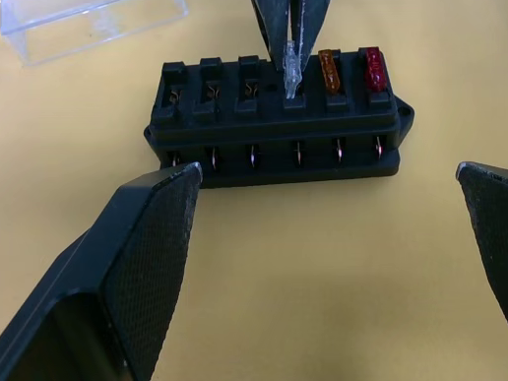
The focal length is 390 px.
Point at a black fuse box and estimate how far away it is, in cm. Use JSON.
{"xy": [223, 115], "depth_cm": 14.2}
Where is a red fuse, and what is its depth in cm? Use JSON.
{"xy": [374, 73], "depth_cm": 13.7}
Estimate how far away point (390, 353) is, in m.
0.108
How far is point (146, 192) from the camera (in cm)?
7.2
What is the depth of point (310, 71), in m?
0.149
